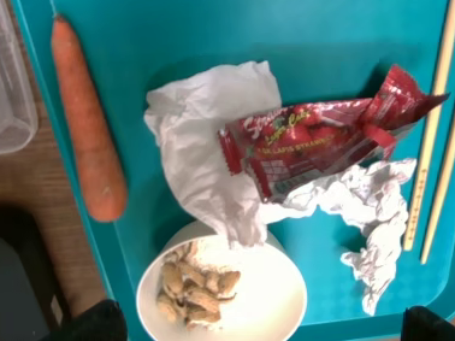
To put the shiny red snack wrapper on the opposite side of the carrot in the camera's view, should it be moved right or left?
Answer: Left.
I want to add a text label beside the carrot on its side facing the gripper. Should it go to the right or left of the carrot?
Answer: Right.
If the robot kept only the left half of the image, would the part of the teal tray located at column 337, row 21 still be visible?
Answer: No.
